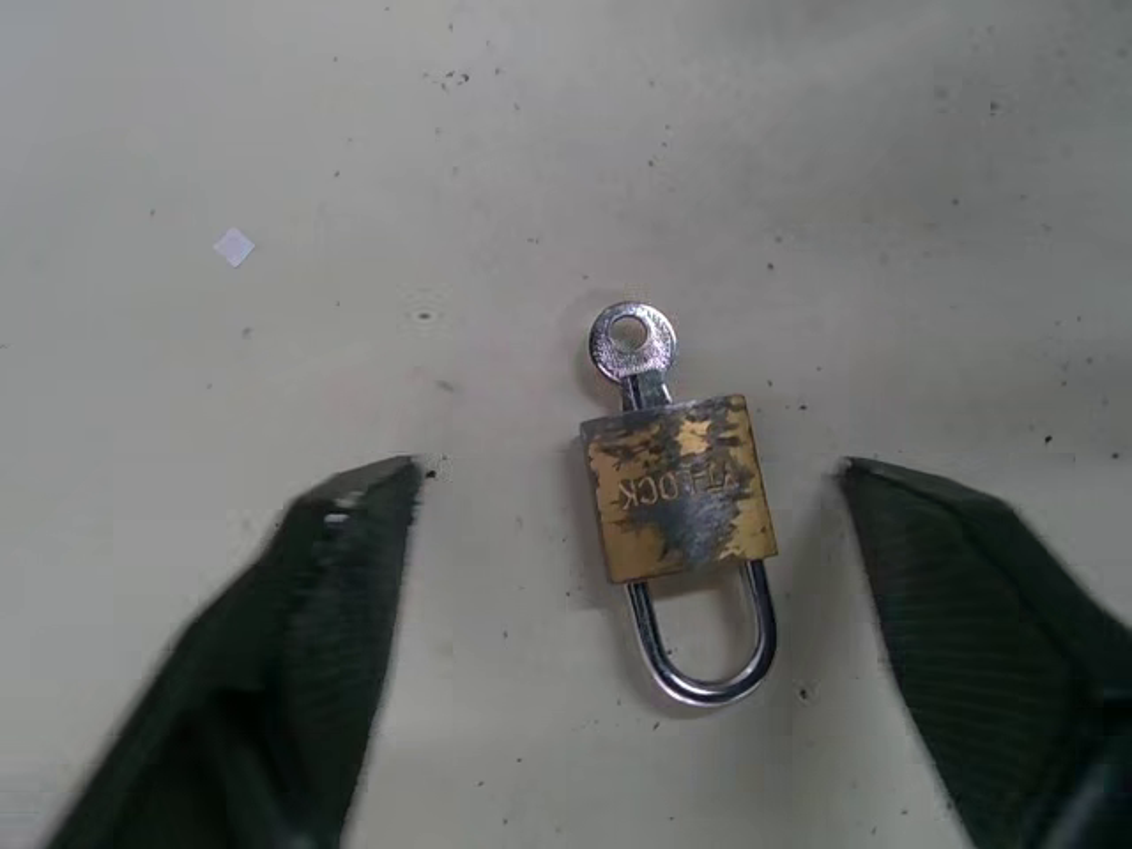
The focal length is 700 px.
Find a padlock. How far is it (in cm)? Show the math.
Position in the image: (674, 467)
Edges: (641, 304), (721, 705)
Apparent size = sqrt((721 - 641)^2 + (705 - 304)^2) = 409 px
Physical size ≈ 5.9 cm
Distance = focal length * physical size / apparent size = 700 * 5.9 / 409 = 10.1 cm
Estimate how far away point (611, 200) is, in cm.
11.0
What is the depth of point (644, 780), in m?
0.100
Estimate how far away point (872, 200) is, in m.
0.109
